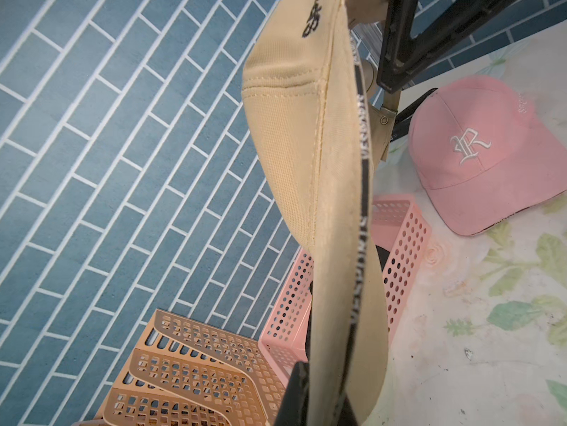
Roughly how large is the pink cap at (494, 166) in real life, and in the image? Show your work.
True span ≈ 20.3 cm
Edge pixels: (453, 83), (517, 211)
Span in the image = sqrt((517 - 453)^2 + (211 - 83)^2) = 143 px
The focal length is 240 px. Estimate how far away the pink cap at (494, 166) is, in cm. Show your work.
Depth = focal length * true span / span in the image = 240 * 20.3 / 143 = 34.1 cm
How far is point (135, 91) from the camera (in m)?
0.424
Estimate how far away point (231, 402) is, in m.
0.478
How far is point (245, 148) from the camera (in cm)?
53.2
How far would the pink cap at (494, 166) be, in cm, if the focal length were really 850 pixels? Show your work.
Depth = focal length * true span / span in the image = 850 * 20.3 / 143 = 120.7 cm
